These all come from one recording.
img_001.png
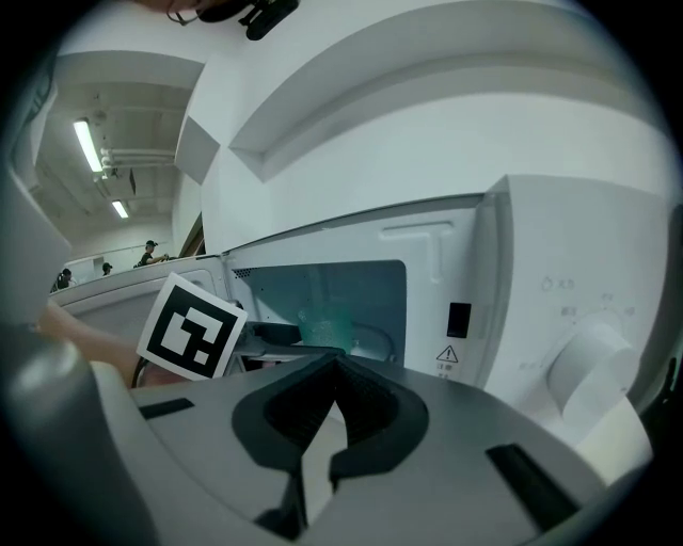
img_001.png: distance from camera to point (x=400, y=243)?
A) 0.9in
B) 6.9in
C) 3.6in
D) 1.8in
C) 3.6in

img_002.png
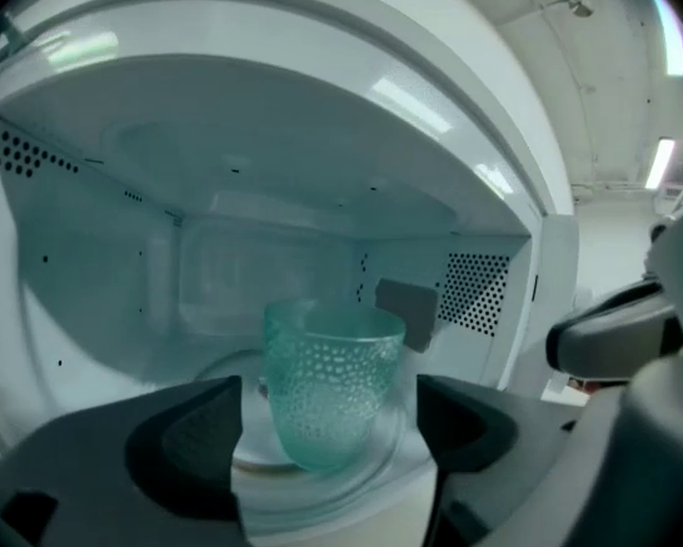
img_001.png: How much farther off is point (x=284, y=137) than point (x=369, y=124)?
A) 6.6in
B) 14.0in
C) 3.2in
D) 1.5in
A) 6.6in

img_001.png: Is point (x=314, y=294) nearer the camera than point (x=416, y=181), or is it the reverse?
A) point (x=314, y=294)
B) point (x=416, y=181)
B) point (x=416, y=181)

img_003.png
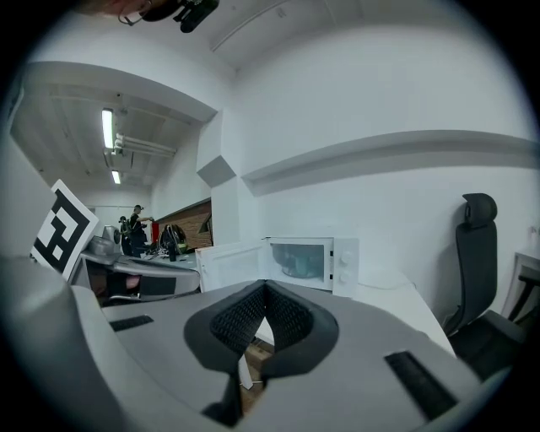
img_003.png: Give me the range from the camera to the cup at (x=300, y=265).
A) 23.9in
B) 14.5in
A) 23.9in

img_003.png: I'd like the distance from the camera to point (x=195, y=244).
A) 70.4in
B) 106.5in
A) 70.4in

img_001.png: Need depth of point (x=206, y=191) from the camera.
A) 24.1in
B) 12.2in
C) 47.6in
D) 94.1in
A) 24.1in

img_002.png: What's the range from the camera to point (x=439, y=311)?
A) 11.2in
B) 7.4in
B) 7.4in

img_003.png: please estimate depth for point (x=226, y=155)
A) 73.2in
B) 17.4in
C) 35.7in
C) 35.7in

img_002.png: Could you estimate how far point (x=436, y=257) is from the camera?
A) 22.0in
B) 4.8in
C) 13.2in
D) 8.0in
D) 8.0in

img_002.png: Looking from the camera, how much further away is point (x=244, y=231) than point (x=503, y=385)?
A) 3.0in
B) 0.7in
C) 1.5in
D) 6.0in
D) 6.0in

